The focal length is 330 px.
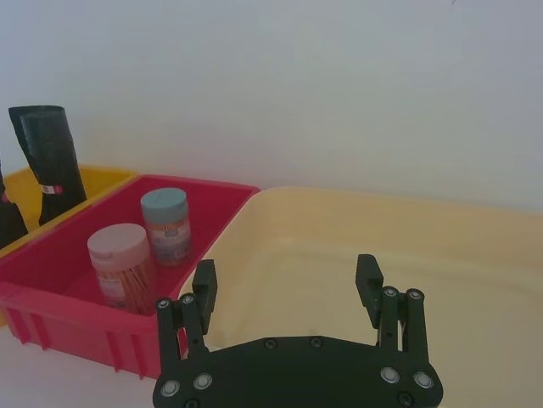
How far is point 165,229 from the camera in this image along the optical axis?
360mm

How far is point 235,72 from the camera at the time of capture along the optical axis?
1.331 feet

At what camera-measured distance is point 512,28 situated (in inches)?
12.15

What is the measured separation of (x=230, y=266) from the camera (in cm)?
32.9

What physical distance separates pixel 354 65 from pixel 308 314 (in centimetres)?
26.7

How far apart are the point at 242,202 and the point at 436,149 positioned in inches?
9.39

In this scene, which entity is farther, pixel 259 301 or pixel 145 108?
pixel 145 108

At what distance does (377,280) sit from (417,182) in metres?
0.275

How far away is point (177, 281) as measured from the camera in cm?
36.5

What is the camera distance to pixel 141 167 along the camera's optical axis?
1.680 feet

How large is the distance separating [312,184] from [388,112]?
0.417 feet

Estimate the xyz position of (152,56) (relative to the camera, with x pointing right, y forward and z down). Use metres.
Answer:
(-0.156, 0.429, -0.191)

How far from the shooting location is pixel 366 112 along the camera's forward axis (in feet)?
1.254

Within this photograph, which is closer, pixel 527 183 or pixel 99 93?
pixel 527 183

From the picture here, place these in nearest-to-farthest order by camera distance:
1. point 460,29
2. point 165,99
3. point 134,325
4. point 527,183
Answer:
point 134,325 < point 460,29 < point 527,183 < point 165,99

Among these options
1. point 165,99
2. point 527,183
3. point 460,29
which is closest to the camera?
point 460,29

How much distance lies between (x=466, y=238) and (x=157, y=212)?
335 millimetres

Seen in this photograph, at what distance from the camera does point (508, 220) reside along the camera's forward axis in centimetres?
34.3

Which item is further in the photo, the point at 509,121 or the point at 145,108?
the point at 145,108

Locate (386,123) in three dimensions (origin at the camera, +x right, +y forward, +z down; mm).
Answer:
(130, 381, -92)

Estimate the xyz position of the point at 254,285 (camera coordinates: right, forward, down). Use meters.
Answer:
(-0.020, 0.361, 0.088)

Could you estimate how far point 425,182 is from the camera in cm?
39.4

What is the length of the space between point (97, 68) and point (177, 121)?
13.7 cm
